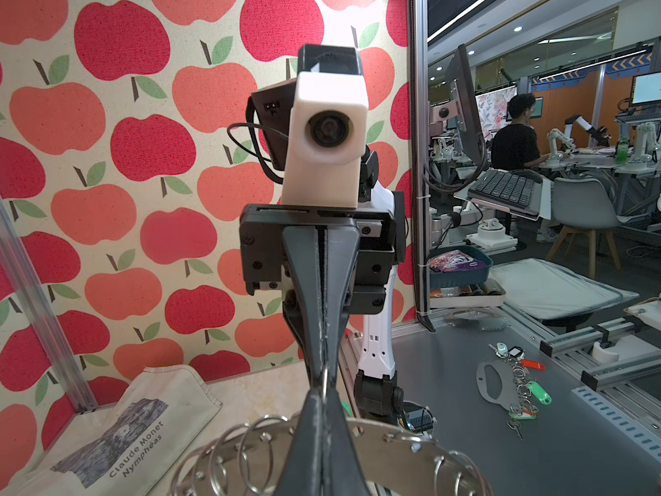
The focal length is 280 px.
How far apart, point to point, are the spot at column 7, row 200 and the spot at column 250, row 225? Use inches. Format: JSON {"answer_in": 33.0}
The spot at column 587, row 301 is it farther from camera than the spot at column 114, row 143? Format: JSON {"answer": true}
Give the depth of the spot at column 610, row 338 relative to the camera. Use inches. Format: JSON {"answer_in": 28.9}
